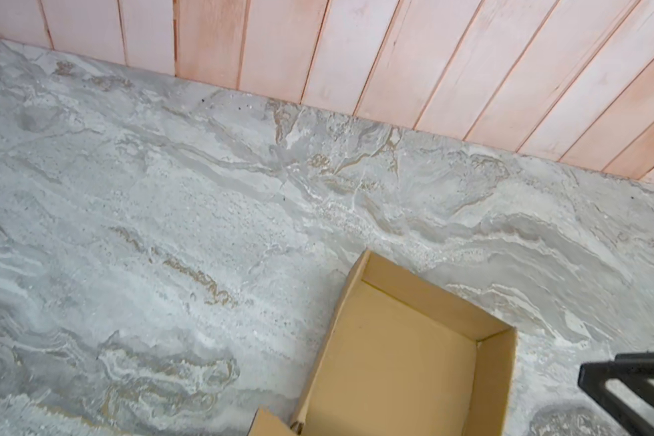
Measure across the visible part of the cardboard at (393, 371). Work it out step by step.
Physical span ≈ 15.9 cm
Edges: (326, 339), (502, 424)
Apparent span = √((502 - 326)² + (424 - 339)²) = 195 px
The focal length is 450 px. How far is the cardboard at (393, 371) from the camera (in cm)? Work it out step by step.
Depth = focal length × physical span / apparent span = 450 × 15.9 / 195 = 36.7 cm
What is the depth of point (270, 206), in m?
0.443
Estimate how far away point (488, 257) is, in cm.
49.4
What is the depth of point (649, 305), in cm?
53.3
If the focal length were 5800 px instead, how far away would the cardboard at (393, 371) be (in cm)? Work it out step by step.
Depth = focal length × physical span / apparent span = 5800 × 15.9 / 195 = 472.9 cm
